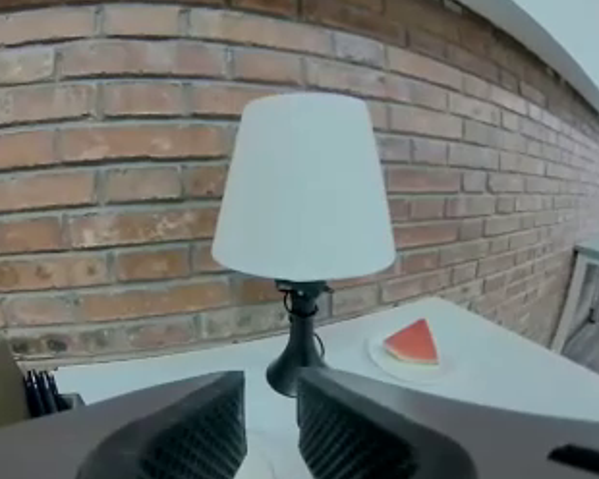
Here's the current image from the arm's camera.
Depth reading at point (281, 391)?
Options: 66.0 cm | 37.0 cm | 11.6 cm | 20.7 cm
37.0 cm
Pick the farther one: point (395, 338) or point (300, 298).
Options: point (300, 298) | point (395, 338)
point (395, 338)
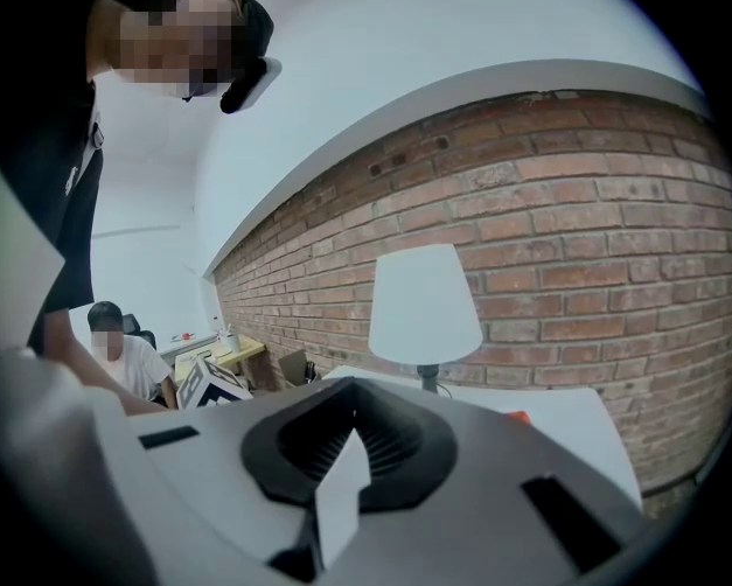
Depth reading at point (507, 159)?
Options: 253.7 cm | 56.7 cm | 26.8 cm | 120.0 cm
26.8 cm
Pick the farther one: point (329, 308) or point (347, 385).
Options: point (347, 385) | point (329, 308)
point (329, 308)
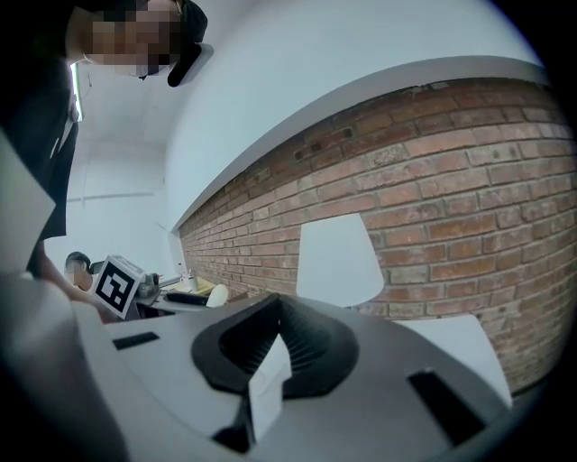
Depth reading at the white chair seen at (336, 258)?
Options: 24.2 cm | 36.1 cm
24.2 cm
Pick the farther one: point (180, 233) or point (325, 265).
Options: point (180, 233) | point (325, 265)
point (180, 233)
